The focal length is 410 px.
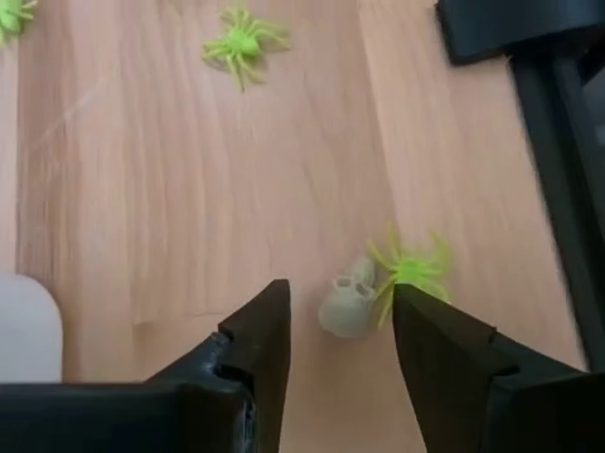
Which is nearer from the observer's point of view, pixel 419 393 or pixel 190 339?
pixel 419 393

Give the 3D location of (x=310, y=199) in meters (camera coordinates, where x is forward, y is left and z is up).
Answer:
(0.138, -0.003, 0.009)

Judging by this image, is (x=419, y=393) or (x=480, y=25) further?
(x=480, y=25)

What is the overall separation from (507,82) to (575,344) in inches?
3.34

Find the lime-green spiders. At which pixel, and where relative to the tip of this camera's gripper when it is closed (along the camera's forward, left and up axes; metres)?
(410, 267), offset (0.020, -0.025, 0.007)

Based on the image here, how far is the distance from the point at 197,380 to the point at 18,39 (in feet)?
0.605

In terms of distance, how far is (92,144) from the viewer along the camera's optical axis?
0.155 metres

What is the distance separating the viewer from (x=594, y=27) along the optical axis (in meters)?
0.128

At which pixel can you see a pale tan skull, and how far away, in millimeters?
(347, 302), 130 millimeters

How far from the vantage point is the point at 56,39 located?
6.56 inches

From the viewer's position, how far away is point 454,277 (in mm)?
127

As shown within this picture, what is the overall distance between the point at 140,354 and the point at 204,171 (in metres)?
0.067

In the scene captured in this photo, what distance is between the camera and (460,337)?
0.070m

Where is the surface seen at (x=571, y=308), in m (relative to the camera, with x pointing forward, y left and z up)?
(0.121, -0.080, -0.025)

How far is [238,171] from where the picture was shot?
0.471 ft

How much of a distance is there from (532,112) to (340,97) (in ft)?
0.205

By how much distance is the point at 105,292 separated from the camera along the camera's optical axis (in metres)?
0.143

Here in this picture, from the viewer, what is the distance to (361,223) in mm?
134

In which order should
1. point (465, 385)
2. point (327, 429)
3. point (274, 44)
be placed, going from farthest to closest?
point (274, 44)
point (327, 429)
point (465, 385)
